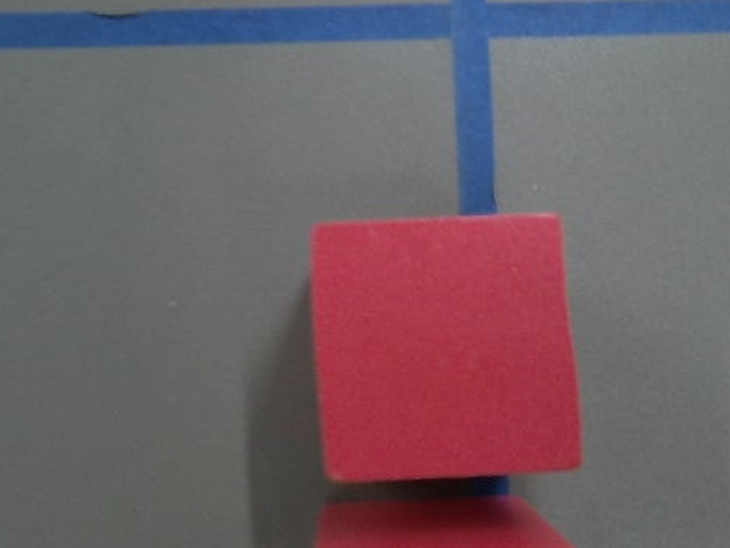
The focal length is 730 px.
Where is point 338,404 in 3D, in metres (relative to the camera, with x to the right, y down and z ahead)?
(-0.005, 0.025, 0.141)

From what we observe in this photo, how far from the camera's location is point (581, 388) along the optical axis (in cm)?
19.2

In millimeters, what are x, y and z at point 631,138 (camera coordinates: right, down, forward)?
(71, -36, 199)

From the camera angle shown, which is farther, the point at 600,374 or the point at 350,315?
the point at 600,374

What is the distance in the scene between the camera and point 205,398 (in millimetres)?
189

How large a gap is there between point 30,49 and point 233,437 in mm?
119

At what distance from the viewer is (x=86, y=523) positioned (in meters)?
0.185

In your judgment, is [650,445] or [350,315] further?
[650,445]

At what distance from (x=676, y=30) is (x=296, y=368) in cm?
13.8

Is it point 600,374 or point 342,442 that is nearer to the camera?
point 342,442

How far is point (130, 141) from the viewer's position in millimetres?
194

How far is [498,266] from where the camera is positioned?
0.144 m

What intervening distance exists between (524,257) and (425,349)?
0.087 feet

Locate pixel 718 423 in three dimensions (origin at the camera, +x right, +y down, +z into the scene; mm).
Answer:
(91, 39, 193)

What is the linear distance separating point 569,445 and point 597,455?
5.5 centimetres

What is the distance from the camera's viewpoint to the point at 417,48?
0.653 ft

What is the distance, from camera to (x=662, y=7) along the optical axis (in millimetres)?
202

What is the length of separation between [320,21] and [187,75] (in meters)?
0.039

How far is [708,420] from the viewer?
0.193 meters

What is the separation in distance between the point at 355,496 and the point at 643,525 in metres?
0.074

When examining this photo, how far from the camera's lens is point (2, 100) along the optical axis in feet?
0.638
